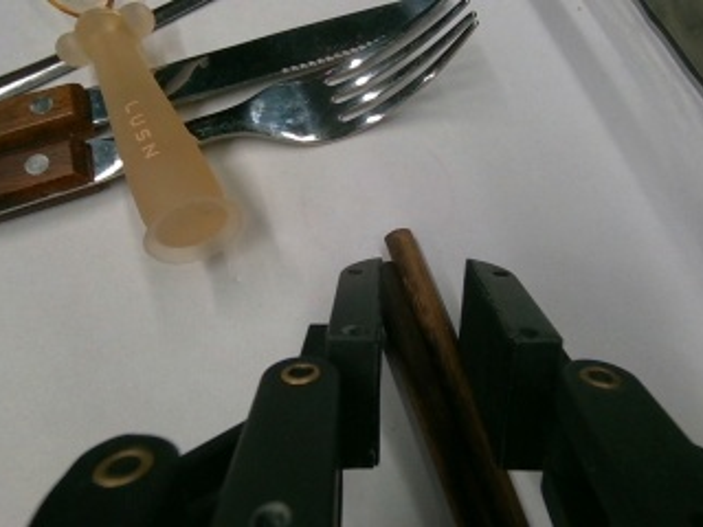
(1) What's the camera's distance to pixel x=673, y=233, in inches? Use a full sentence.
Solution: The distance between the lens and pixel x=673, y=233 is 4.5 in.
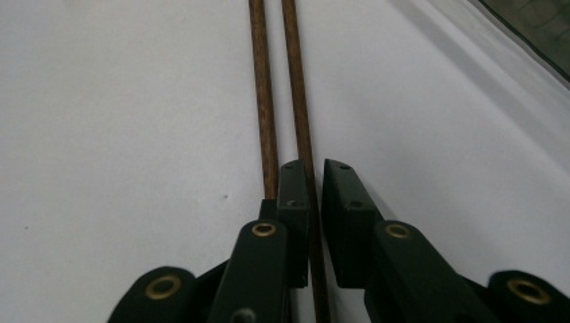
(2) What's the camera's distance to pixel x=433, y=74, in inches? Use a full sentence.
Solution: The distance between the lens and pixel x=433, y=74 is 5.0 in.
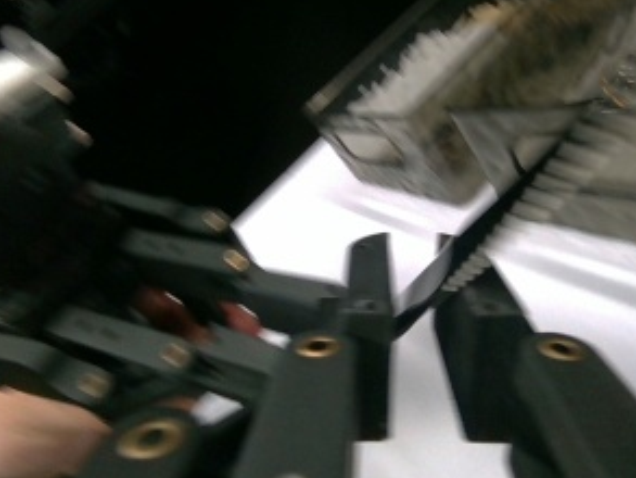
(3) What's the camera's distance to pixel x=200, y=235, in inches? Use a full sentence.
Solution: The distance between the lens and pixel x=200, y=235 is 6.5 in.
